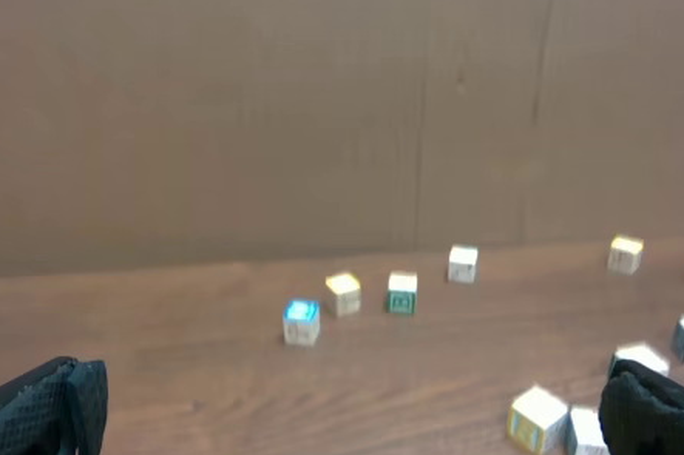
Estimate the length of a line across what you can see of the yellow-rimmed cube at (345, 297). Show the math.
Actual size ≈ 4.5 cm
Edges: (341, 273), (348, 314)
Apparent size = √((348 - 341)² + (314 - 273)²) = 42 px
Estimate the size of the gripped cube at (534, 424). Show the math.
Actual size ≈ 4.5 cm
Edges: (521, 447), (553, 395)
Apparent size = √((553 - 521)² + (447 - 395)²) = 61 px
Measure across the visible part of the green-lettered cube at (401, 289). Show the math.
Actual size ≈ 4.5 cm
Edges: (400, 313), (403, 272)
Apparent size = √((403 - 400)² + (313 - 272)²) = 41 px
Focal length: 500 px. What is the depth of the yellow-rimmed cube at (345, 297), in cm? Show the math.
Distance from the camera = focal length · actual size / apparent size = 500 · 4.5 / 42 = 53.6 cm
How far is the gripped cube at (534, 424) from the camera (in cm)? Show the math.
Distance from the camera = focal length · actual size / apparent size = 500 · 4.5 / 61 = 36.9 cm
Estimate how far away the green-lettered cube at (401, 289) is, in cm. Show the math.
Distance from the camera = focal length · actual size / apparent size = 500 · 4.5 / 41 = 54.9 cm
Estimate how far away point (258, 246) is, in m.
0.67
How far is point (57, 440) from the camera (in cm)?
8.4
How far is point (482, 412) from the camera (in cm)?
40.8
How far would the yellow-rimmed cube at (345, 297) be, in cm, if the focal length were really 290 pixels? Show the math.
Distance from the camera = focal length · actual size / apparent size = 290 · 4.5 / 42 = 31.1 cm
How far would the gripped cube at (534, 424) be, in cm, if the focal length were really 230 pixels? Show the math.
Distance from the camera = focal length · actual size / apparent size = 230 · 4.5 / 61 = 17.0 cm
